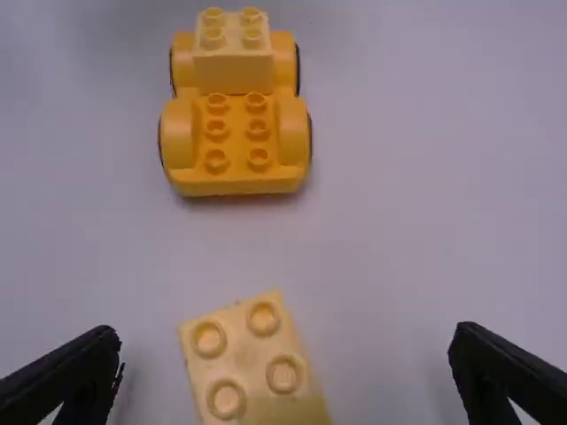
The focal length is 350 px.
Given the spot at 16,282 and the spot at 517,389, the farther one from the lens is the spot at 16,282.
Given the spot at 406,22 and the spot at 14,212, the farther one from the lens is the spot at 406,22.
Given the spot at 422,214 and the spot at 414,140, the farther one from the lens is the spot at 414,140.
